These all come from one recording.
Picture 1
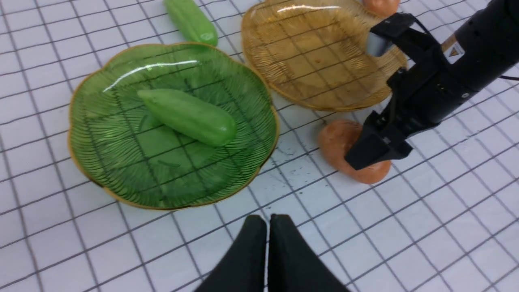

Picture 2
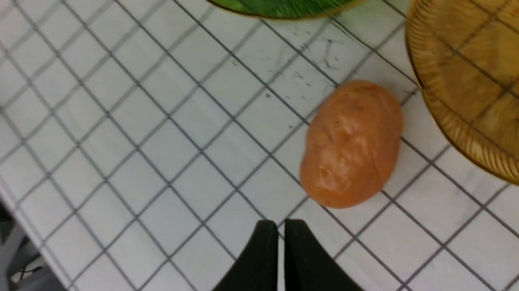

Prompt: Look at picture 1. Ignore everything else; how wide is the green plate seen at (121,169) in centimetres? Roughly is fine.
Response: 24 centimeters.

